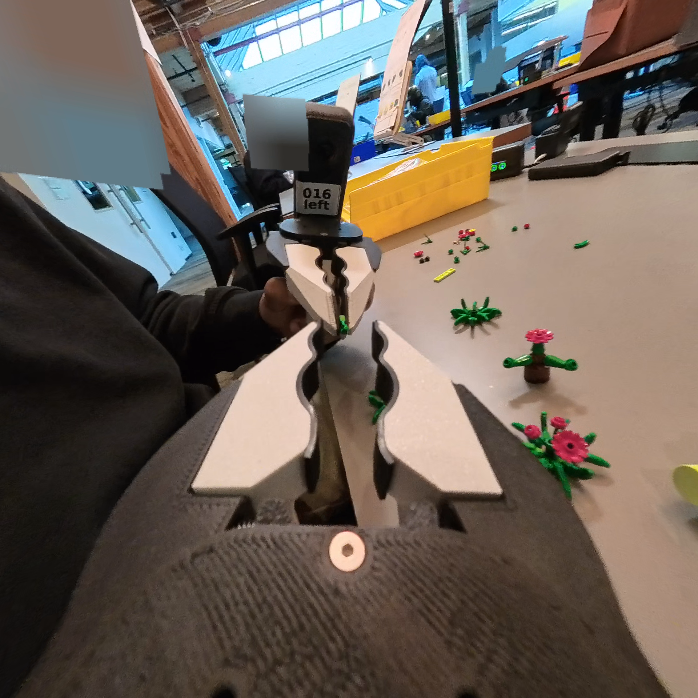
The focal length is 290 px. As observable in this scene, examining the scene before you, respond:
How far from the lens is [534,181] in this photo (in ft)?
1.916

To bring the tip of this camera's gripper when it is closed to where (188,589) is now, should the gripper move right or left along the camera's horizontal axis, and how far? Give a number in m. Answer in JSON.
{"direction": "left", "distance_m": 0.025}

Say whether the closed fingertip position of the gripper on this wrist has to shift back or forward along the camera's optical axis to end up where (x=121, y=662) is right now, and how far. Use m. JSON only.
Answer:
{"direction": "back", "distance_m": 0.114}

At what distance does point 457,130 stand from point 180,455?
6.431 ft

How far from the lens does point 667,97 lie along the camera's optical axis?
1.939 metres

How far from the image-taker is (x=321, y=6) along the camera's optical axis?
4988 mm

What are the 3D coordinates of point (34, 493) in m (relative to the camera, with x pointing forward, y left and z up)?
(0.148, 0.159, -0.073)

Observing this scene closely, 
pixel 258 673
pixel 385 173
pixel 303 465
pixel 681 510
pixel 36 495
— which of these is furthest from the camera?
pixel 385 173

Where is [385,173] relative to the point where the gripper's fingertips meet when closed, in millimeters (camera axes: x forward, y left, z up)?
(548, -87, 405)

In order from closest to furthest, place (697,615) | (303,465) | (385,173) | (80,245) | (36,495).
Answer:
1. (303,465)
2. (697,615)
3. (36,495)
4. (80,245)
5. (385,173)

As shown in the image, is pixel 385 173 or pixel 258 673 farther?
pixel 385 173

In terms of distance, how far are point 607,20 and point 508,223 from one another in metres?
2.200

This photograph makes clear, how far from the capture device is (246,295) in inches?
12.94

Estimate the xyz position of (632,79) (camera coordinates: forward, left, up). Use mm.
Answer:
(1513, -1464, 1395)

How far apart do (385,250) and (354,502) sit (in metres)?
0.454

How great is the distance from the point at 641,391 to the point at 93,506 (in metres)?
0.324

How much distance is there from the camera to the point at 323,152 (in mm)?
228

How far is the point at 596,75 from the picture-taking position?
1570mm

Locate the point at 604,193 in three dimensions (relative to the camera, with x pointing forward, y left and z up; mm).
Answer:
(430, -375, 228)

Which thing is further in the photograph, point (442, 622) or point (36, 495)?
point (36, 495)

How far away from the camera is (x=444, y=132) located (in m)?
4.040

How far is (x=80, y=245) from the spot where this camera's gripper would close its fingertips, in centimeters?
31.5

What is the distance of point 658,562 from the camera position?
118 mm

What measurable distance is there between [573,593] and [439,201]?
63.2 centimetres

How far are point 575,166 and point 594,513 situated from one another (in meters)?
0.621

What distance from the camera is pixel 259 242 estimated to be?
5.043 feet

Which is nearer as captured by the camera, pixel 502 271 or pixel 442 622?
pixel 442 622
